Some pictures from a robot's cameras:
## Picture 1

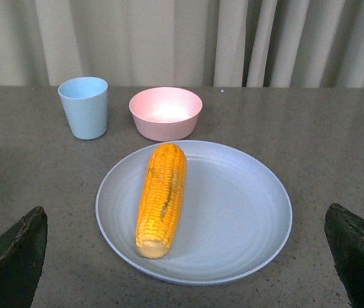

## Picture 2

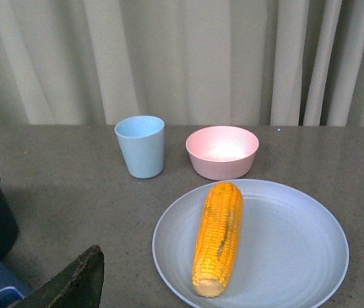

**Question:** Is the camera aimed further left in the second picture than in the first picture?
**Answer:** Yes.

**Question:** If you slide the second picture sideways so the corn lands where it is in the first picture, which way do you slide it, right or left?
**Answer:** Left.

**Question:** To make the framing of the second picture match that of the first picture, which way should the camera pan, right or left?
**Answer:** Right.

